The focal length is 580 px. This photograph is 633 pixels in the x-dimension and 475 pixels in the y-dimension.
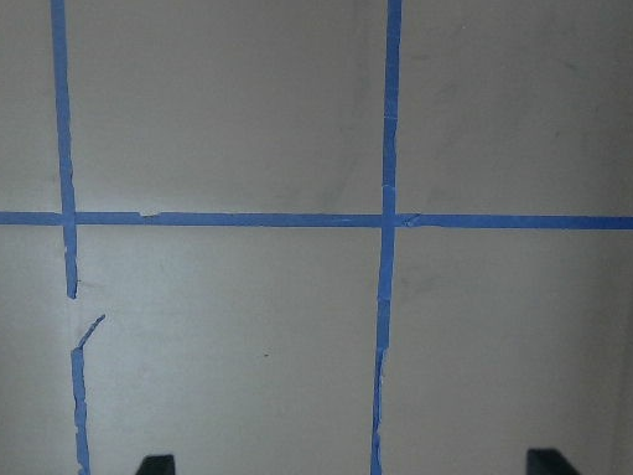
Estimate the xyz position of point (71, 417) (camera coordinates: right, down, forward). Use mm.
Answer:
(-204, 149, 470)

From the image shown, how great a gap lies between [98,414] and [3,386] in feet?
0.266

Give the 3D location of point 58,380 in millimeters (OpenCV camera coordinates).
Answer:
(-211, 117, 465)

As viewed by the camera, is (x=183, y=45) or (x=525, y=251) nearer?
(x=183, y=45)

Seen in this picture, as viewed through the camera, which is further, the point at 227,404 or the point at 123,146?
the point at 227,404

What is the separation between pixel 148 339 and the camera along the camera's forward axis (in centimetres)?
46.0

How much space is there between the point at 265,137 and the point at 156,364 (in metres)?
0.202

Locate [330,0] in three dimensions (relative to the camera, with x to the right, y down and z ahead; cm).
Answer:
(1.0, -17.0, 42.1)

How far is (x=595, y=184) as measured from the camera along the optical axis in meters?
0.445

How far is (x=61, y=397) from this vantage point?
18.38 inches

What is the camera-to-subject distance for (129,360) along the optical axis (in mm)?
463

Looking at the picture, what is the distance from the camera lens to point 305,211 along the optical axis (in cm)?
44.5

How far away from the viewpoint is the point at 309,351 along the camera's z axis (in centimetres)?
46.3

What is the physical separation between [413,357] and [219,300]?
16.2 cm

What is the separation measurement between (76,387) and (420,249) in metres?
0.301

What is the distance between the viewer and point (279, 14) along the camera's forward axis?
0.422m

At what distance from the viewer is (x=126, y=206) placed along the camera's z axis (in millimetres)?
443

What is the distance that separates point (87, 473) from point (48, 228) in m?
0.209

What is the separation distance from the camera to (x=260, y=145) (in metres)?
0.437

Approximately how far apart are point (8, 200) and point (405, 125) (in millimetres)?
310

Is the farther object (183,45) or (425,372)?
(425,372)
